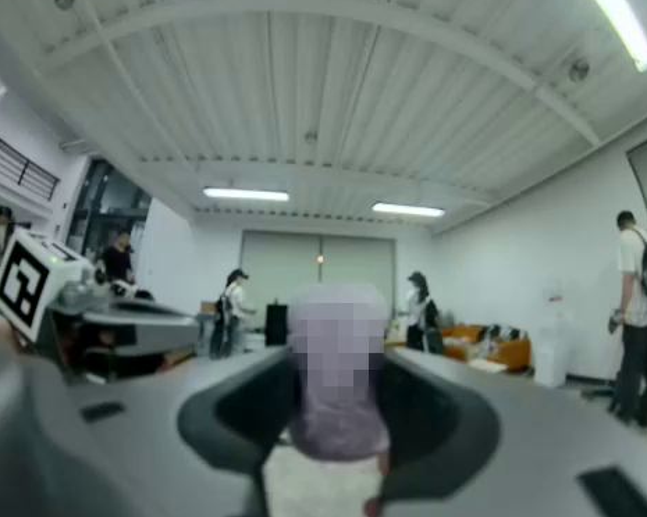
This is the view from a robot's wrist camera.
How far away from the viewer does the surface at column 379, row 139 sit? Use m. Leave out the unit. 2.07
What's the as-the-crow-flies distance from the surface at column 518, row 274 to the surface at column 361, row 156? Use m. Leave out the unit. 3.05
What's the distance from my viewpoint to the surface at column 361, row 156? Use m. Leave out the unit. 2.40
Let me know how far beyond the surface at column 498, row 107 the surface at column 498, row 309 sits along the viewing direction. Use m. Leave out the unit. 1.56
Which is further off, the surface at column 418, row 116 or the surface at column 528, row 264? surface at column 528, row 264
Distance of the surface at column 518, row 274 from the lens? Use m. Leave out the unit. 2.53
